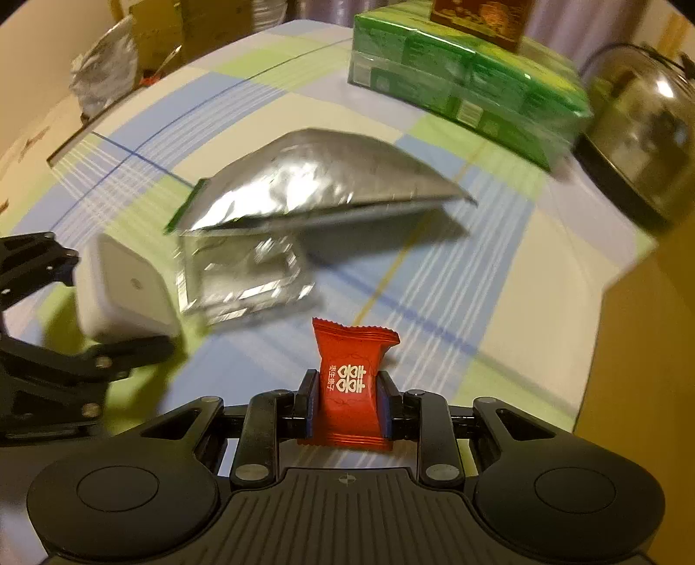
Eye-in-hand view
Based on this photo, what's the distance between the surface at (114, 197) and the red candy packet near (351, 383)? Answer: 256mm
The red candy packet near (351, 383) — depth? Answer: 134mm
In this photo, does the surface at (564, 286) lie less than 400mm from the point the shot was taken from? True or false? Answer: true
